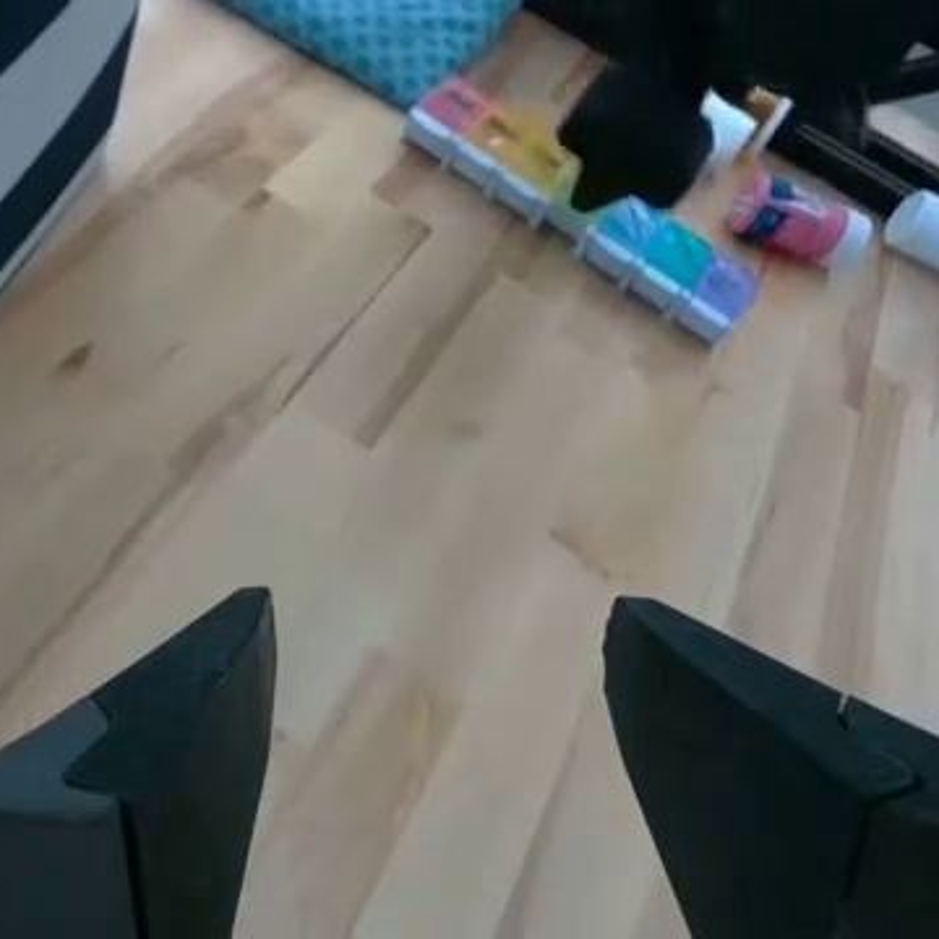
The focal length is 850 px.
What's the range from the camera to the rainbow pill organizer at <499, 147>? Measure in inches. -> About 19.4 inches
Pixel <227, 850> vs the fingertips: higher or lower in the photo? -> Lower
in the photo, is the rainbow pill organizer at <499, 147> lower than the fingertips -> No
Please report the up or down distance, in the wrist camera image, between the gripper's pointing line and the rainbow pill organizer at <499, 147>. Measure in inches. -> 2.7 inches up
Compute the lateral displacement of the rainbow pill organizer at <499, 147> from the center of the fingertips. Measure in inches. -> 2.6 inches to the right
